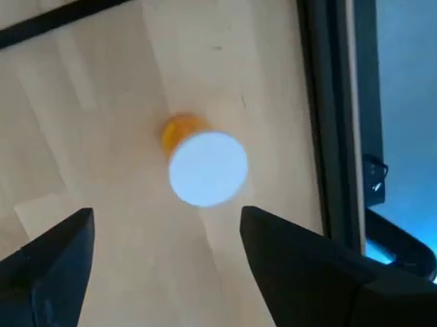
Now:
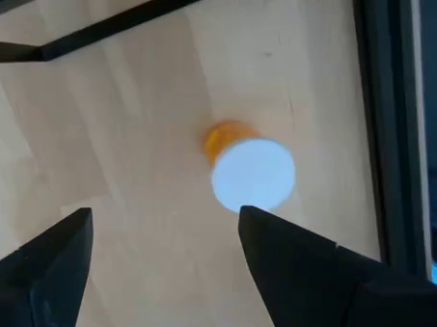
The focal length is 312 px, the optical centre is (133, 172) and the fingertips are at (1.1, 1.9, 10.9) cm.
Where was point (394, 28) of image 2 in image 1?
[331, 28]
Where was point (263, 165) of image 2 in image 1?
[217, 157]
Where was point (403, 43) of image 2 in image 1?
[340, 42]
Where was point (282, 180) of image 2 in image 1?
[235, 172]
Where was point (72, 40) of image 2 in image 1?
[21, 29]
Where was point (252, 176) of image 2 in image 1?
[207, 169]
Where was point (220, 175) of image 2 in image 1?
[176, 168]
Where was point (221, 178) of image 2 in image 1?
[177, 172]
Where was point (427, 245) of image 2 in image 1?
[361, 222]
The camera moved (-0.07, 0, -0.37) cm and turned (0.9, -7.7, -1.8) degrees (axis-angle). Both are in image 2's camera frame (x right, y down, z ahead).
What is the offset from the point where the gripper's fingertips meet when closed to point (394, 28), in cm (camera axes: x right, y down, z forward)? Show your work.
Match in image 1: (331, 28)
Lens distortion: small
With the camera's turn undone = (331, 28) rotated by (-0.9, 7.7, 1.8) degrees = (399, 27)
Parallax in x = 399 − 394 = 5 px, too small to triangulate
Estimated depth ≈ 18.4 cm
Right of the camera ≈ 15.6 cm
Down from the camera ≈ -8.6 cm
Offset = (right, down, depth) − fingertips = (15.6, -8.6, 18.4) − (1.1, 1.9, 10.9) = (14.5, -10.5, 7.5) cm
Between the fingers? no
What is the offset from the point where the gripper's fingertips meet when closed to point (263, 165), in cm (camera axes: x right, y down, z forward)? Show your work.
Match in image 1: (217, 157)
Lens distortion: small
With the camera's turn undone = (217, 157) rotated by (-0.9, 7.7, 1.8) degrees = (264, 165)
Parallax in x = 264 − 263 = 1 px, too small to triangulate
Estimated depth ≈ 16.7 cm
Right of the camera = (x − centre x) × depth ÷ focal length = (263 − 133) × 16.7 ÷ 312 = 7.0 cm
Down from the camera = (y − centre y) × depth ÷ focal length = (165 − 172) × 16.7 ÷ 312 = -0.4 cm
Offset = (right, down, depth) − fingertips = (7.0, -0.4, 16.7) − (1.1, 1.9, 10.9) = (5.9, -2.3, 5.8) cm
Between the fingers? no
